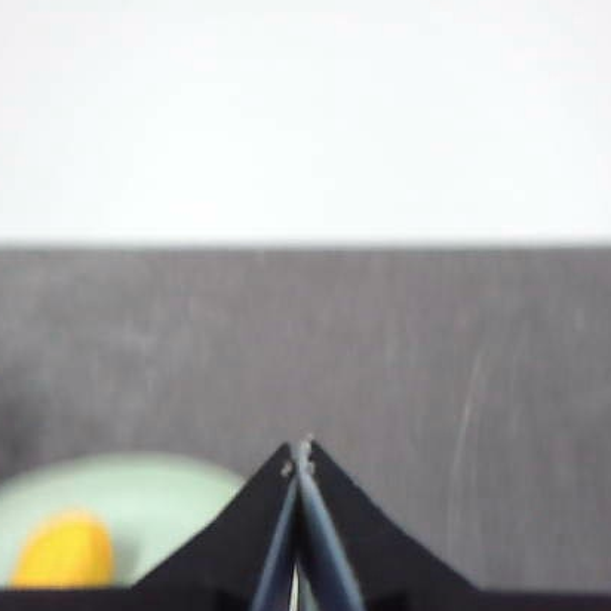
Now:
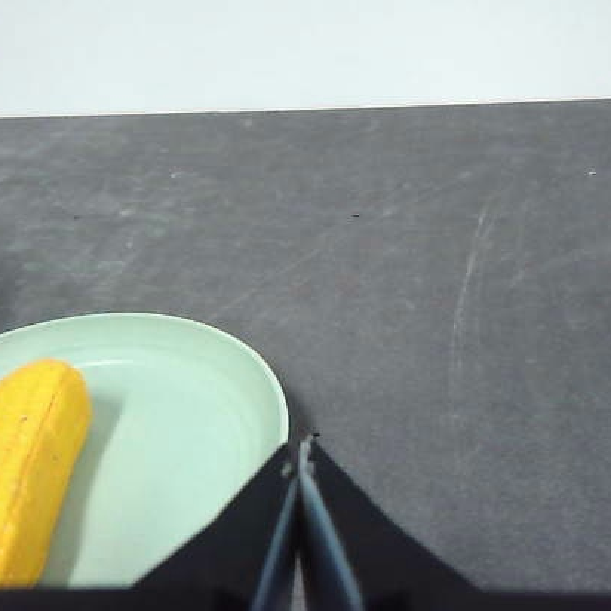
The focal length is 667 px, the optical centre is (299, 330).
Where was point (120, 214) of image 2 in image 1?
[141, 348]
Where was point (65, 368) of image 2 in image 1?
[89, 514]
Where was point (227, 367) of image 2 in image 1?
hidden
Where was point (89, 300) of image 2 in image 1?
[111, 436]
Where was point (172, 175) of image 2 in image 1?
[190, 309]
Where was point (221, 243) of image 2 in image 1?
[235, 381]
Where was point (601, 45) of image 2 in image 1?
[584, 197]
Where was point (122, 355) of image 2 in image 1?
[142, 497]
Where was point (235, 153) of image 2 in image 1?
[248, 288]
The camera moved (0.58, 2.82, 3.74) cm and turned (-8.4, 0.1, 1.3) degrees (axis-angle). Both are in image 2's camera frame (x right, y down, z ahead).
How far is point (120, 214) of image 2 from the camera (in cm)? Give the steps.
Same point in image 1: (141, 348)
Lens distortion: small
With the camera's turn undone = (141, 348) rotated by (8.4, -0.1, -1.3) degrees = (138, 253)
Parallax in y = 253 - 214 = 39 px
Pixels from centre = 253 - 330 = -77 px
Depth = (focal length × move down - pixels from centre × move ahead) / parallax = (667 × 2.82 - (-77) × 3.74) / 39 = (1880.94 - (-287.98)) / 39 = 2168.92 / 39 = 55.6 cm
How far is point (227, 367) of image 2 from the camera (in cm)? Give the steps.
Same point in image 1: hidden, so can't triangulate
Depth by eye ≈ 33.6 cm
